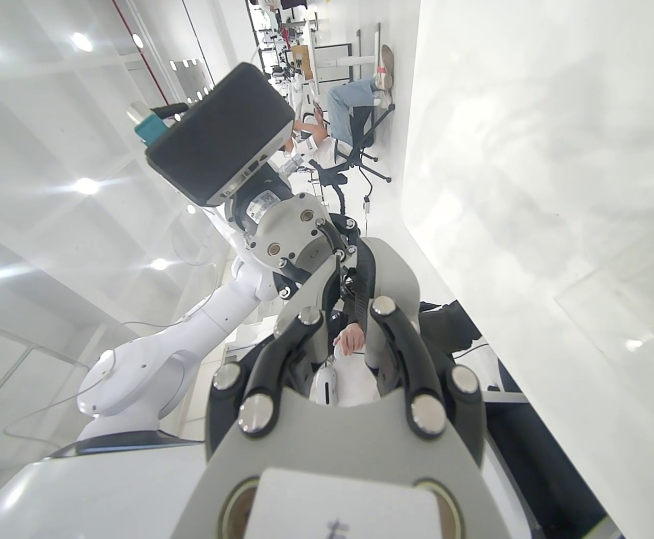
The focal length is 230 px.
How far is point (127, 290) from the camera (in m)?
4.157
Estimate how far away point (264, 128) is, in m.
0.103
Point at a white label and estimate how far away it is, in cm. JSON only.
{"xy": [264, 201], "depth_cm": 18.6}
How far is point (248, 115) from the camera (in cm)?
9.9
